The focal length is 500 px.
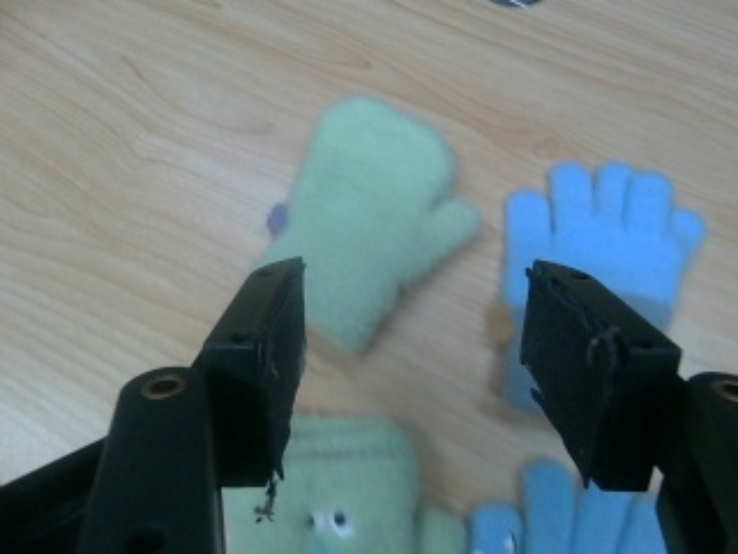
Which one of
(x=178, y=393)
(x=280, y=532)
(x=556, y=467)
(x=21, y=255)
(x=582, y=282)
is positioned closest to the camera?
(x=178, y=393)

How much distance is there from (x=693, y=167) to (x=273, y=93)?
21.9cm

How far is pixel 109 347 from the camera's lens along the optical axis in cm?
21.5

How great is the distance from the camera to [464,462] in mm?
200

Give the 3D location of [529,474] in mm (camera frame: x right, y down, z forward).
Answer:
(62, 76, 194)

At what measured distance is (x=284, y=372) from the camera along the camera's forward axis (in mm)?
85

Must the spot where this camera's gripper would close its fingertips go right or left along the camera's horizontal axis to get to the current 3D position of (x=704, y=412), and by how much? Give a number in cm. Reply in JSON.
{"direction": "right", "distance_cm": 3.4}

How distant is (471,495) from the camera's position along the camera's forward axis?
0.195 metres

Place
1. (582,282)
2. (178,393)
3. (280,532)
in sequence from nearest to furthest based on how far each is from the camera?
(178,393) → (582,282) → (280,532)

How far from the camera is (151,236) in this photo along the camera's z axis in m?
0.235

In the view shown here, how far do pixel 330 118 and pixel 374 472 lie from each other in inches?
6.10

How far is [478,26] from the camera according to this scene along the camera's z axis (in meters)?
0.286

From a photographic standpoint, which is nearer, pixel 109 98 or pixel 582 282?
pixel 582 282

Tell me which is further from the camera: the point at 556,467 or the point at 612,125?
the point at 612,125

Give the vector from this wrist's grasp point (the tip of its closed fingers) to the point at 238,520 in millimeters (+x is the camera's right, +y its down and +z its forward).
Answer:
(-53, 77, 58)

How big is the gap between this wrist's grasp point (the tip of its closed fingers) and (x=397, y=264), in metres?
0.100

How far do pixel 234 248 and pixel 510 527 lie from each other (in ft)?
0.538

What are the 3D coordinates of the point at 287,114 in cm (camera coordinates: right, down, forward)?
(-4.3, -8.5, 26.2)

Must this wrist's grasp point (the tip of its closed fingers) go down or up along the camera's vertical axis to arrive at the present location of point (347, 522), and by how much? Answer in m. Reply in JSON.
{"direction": "down", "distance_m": 0.077}

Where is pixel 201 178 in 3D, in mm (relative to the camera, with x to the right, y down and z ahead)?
(-82, -48, 247)

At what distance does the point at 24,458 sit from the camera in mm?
198

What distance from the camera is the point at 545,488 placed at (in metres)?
0.191

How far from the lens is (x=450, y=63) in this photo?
0.276 metres

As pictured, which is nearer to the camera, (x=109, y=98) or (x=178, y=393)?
(x=178, y=393)

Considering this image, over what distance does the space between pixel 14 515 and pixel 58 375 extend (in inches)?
7.08

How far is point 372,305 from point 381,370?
29mm

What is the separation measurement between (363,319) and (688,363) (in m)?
0.142
